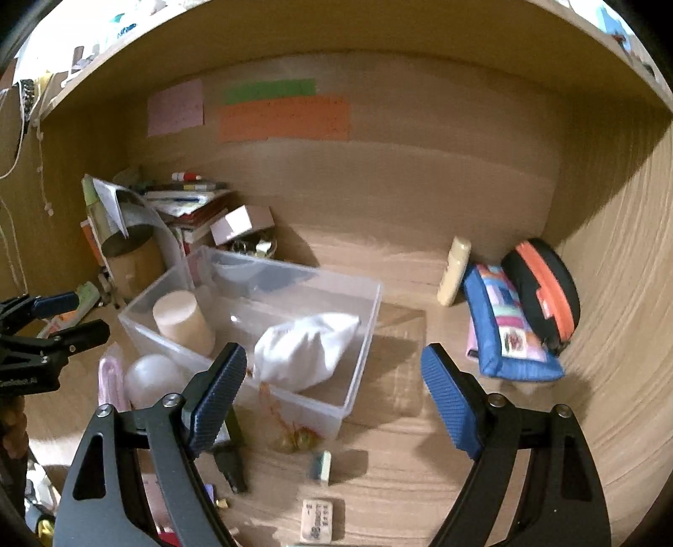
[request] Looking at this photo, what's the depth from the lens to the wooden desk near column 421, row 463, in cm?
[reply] It's 17.5cm away.
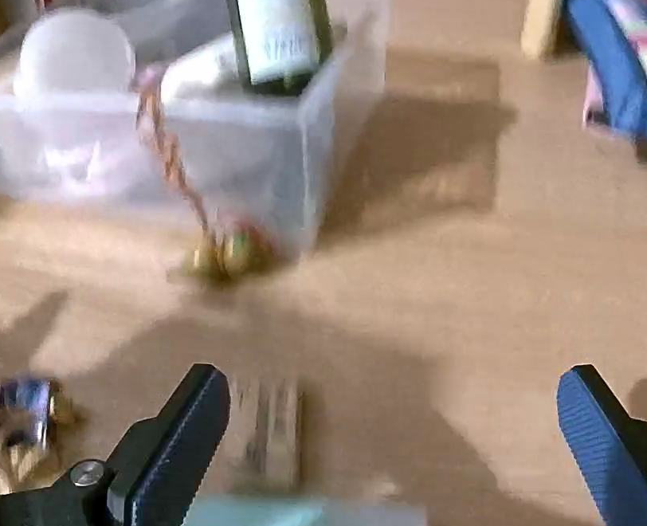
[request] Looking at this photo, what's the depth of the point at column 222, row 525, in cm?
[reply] It's 12.1cm away.
